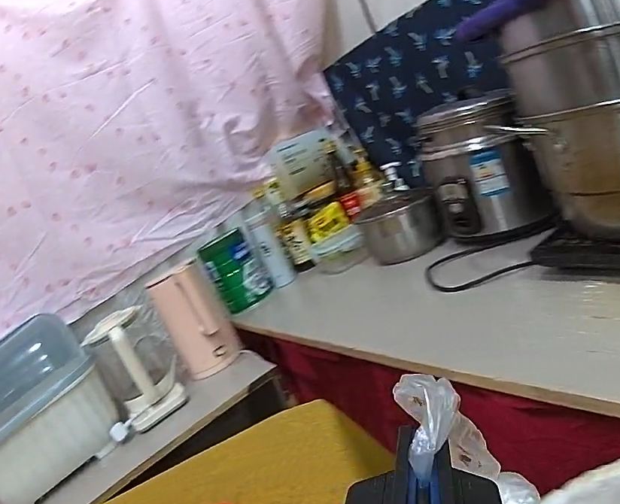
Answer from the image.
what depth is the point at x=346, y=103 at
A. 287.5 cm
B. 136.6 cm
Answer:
B.
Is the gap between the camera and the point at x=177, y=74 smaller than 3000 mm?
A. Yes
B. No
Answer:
A.
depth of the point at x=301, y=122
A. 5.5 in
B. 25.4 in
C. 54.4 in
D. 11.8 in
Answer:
C.
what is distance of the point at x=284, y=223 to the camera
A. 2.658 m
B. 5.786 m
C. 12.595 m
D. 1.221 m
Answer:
D.
